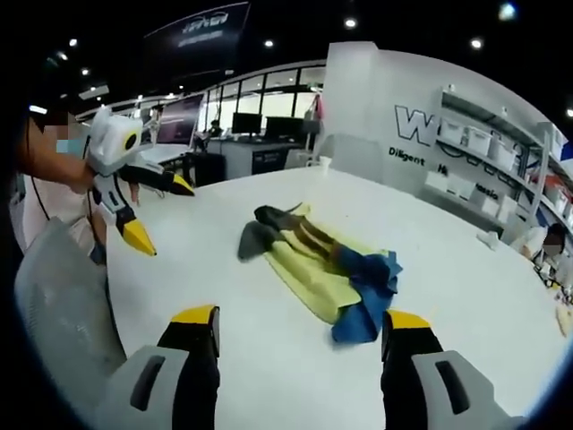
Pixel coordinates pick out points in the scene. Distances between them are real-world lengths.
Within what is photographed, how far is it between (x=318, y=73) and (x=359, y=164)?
2.92 meters

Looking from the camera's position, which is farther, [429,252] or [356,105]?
[356,105]

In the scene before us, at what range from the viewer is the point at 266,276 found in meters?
0.30

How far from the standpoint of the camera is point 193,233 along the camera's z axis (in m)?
0.38

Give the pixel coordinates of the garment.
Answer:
(317,264)

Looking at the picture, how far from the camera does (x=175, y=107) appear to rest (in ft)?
1.97

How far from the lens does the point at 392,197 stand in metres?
0.81

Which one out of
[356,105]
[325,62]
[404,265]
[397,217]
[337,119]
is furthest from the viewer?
[325,62]

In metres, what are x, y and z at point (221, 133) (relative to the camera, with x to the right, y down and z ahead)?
(-1.820, -2.199, 3.939)

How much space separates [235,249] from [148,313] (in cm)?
20.8

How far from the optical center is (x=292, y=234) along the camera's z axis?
0.38 m

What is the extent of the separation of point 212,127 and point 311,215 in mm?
4997

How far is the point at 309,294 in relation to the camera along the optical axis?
27.5 centimetres

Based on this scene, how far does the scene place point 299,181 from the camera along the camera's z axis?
802 mm

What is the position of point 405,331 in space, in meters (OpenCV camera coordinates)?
(0.054, 0.054, 0.073)

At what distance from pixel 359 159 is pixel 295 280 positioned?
3.969 feet

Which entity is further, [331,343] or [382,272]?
[382,272]

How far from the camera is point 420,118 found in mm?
1834
